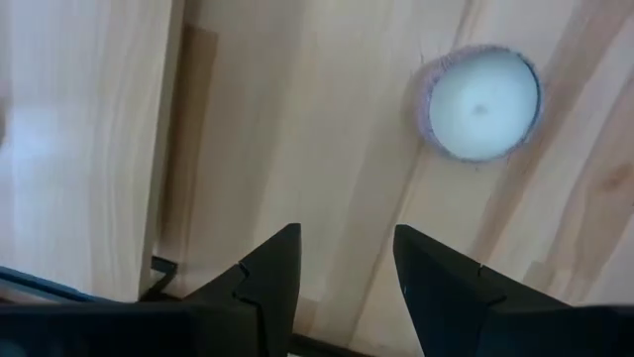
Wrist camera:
Work out how far the surface at (547, 228) is from the camera's viewpoint. Roughly is fine. Reply in plain English.
About 0.20 m.
For this image, determine the depth of the surface at (617, 121). Roughly is fine. Reply in plain English.
Looks like 0.18 m.
Is the surface at (563, 276) less than 0.33 m away from where the picture was taken?
Yes.
